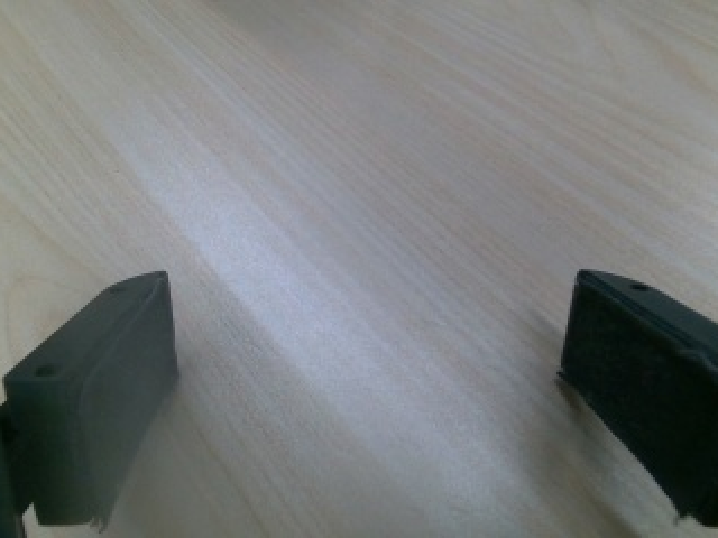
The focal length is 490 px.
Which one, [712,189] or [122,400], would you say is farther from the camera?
[712,189]

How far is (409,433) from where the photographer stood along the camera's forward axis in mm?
97

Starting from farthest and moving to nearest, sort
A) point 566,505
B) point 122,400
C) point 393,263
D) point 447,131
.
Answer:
point 447,131 > point 393,263 > point 566,505 > point 122,400

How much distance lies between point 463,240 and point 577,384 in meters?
0.040

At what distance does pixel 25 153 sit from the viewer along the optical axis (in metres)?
0.126

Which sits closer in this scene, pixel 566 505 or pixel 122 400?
pixel 122 400

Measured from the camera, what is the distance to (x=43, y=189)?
121 millimetres

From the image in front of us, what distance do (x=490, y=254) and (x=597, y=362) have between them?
0.040m

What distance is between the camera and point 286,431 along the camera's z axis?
96 mm

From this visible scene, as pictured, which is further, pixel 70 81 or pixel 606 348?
pixel 70 81

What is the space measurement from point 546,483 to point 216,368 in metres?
0.068

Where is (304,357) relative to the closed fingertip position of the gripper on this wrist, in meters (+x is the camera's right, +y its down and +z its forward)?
(-0.013, 0.012, -0.010)

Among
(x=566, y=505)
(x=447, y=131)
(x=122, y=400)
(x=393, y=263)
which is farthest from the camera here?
(x=447, y=131)

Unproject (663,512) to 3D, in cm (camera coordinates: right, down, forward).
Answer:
(5.5, 4.5, 9.3)

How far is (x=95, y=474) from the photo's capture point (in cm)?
6.0

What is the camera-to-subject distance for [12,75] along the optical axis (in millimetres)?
140

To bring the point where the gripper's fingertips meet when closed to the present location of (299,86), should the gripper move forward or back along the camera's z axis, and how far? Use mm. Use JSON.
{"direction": "forward", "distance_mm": 29}

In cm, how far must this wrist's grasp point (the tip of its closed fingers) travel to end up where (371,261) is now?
0.9

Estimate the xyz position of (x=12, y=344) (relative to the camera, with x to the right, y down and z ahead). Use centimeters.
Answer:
(-7.6, 1.6, 10.1)

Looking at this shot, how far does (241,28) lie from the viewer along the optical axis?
154mm

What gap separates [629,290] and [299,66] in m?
0.111

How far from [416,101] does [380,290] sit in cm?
6.1

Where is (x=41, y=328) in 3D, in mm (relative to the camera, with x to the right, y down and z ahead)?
(-70, 13, 103)

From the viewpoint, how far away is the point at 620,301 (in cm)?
7.8

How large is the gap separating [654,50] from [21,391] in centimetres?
18.4

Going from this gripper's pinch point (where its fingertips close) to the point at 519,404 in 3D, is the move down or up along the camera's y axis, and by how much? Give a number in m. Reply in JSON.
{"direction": "down", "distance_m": 0.021}

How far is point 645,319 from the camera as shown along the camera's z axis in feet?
0.241
